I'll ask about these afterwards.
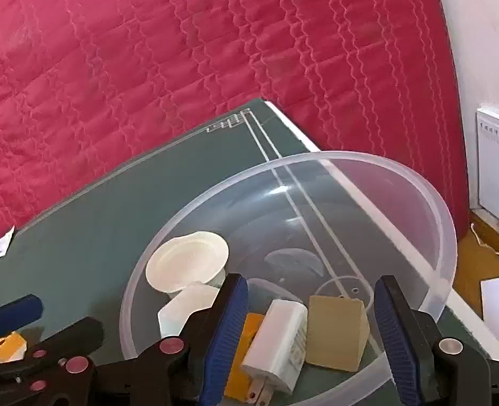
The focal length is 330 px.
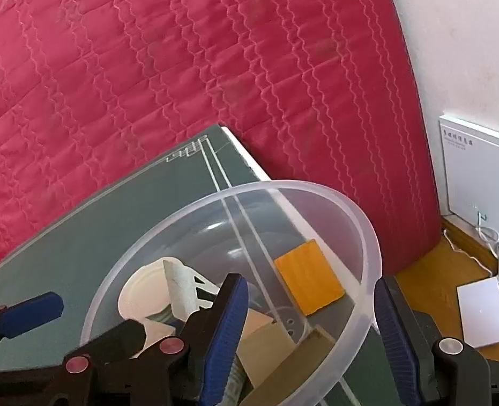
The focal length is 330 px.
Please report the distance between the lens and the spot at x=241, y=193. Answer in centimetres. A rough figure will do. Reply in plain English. In this image, the depth of the spot at x=241, y=193 is roughly 30 cm.
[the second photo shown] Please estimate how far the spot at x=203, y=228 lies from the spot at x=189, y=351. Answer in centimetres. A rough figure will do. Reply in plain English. A straight line from the spot at x=203, y=228 to the spot at x=189, y=351 would be 23 cm long.
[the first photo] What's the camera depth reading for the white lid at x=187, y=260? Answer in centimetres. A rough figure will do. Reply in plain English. Seen from the camera, the white lid at x=187, y=260 lies at a depth of 25 cm.
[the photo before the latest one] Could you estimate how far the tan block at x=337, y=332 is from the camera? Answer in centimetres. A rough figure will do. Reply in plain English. In camera coordinates, the tan block at x=337, y=332 has a depth of 16 cm.
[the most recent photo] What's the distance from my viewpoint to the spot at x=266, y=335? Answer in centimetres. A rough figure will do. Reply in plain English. The camera depth at the spot at x=266, y=335 is 17 cm.
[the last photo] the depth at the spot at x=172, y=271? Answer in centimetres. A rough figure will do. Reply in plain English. Seen from the camera, the spot at x=172, y=271 lies at a depth of 20 cm.
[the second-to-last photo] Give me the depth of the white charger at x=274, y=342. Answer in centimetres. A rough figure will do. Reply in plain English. The camera depth at the white charger at x=274, y=342 is 15 cm.
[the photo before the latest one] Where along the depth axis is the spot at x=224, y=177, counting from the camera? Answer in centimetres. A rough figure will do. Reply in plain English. The range from the camera to the spot at x=224, y=177 is 40 cm.
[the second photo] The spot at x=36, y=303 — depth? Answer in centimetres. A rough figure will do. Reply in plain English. The depth of the spot at x=36, y=303 is 19 cm.
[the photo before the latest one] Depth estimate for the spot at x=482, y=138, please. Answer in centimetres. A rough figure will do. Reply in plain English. The estimated depth of the spot at x=482, y=138 from the camera is 71 cm.
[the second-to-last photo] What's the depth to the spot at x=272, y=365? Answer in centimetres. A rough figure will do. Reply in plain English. Seen from the camera, the spot at x=272, y=365 lies at a depth of 14 cm.
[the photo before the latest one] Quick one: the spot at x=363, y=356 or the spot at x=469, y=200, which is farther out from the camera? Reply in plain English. From the camera's viewpoint, the farther of the spot at x=469, y=200 and the spot at x=363, y=356 is the spot at x=469, y=200.
